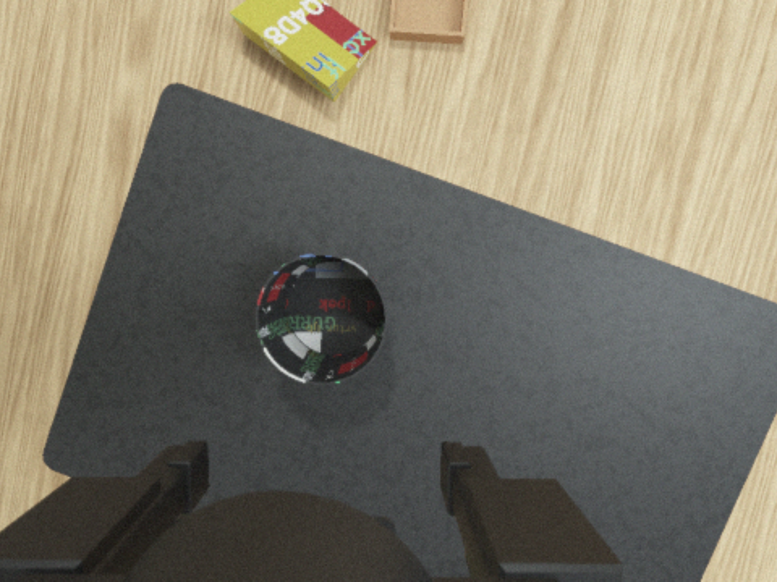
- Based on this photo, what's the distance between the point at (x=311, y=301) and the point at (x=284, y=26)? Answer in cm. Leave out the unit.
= 17.0
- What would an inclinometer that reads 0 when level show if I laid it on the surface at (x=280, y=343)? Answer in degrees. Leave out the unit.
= 87
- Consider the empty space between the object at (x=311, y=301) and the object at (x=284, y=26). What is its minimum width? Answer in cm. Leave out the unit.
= 10.0
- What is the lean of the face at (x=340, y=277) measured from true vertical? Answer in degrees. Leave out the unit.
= 90
